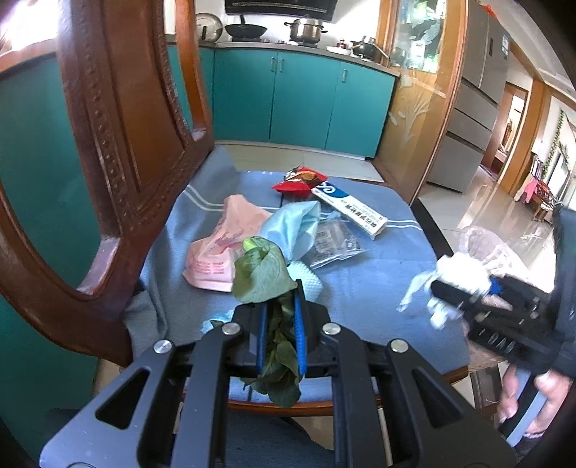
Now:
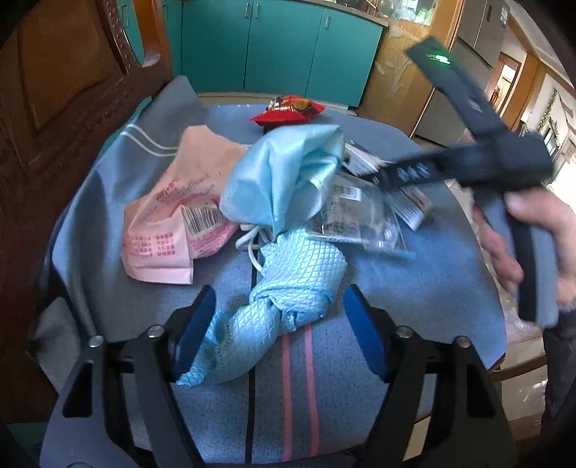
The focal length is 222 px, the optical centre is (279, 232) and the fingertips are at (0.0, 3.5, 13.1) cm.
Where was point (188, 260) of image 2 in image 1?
[230, 278]
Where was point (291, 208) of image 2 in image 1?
[296, 246]
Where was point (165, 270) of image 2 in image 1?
[216, 283]
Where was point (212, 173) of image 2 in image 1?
[246, 229]
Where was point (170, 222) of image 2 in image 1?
[222, 256]
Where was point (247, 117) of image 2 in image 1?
[270, 185]
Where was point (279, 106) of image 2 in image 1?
[293, 178]
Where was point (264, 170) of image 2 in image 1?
[283, 226]
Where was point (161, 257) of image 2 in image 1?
[215, 274]
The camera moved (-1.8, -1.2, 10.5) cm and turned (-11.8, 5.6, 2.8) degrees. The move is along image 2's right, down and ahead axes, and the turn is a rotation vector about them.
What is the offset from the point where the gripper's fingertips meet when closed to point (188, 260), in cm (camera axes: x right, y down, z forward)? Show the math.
Same point in image 1: (230, 278)
Lens distortion: small
Without the rotation = (230, 278) rotated by (11.8, -5.6, -2.8) degrees = (209, 235)
Parallax in y = 235 − 260 = -25 px
Pixels from centre = 235 − 232 = 3 px
Depth = (focal length × move down − pixels from centre × move ahead) / parallax = (222 × (-1.2) − 3 × 10.5) / (-25) = (-266.4 − 31.5) / (-25) = -297.9 / (-25) = 11.9 cm
Right of the camera ≈ -5.2 cm
Down from the camera ≈ 1.6 cm
Offset = (right, down, depth) − fingertips = (-5.2, 1.6, 11.9) − (0.0, 3.5, 13.1) = (-5.2, -1.9, -1.2) cm
Between the fingers? no
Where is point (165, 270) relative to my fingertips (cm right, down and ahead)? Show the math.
Same point in image 1: (216, 283)
Lens distortion: too large to triangulate
Estimated depth ≈ 12.2 cm
Right of the camera ≈ -7.0 cm
Down from the camera ≈ 2.4 cm
Offset = (right, down, depth) − fingertips = (-7.0, 2.4, 12.2) − (0.0, 3.5, 13.1) = (-7.0, -1.1, -0.9) cm
Between the fingers? no
